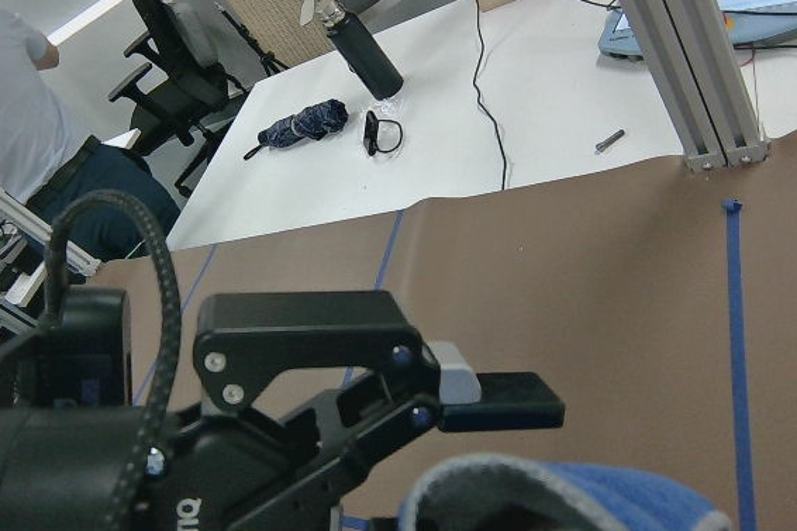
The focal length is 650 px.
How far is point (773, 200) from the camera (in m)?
0.580
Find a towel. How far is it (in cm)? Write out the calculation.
Location: (513, 499)
Edge pixels: (407, 497), (703, 497)
Size in pixels = 703 - 407 = 296 px
Physical size ~ 8.3 cm
Distance from the camera = focal length * physical size / size in pixels = 650 * 8.3 / 296 = 18.2 cm
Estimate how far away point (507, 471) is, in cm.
18.5
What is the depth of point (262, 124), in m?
1.589
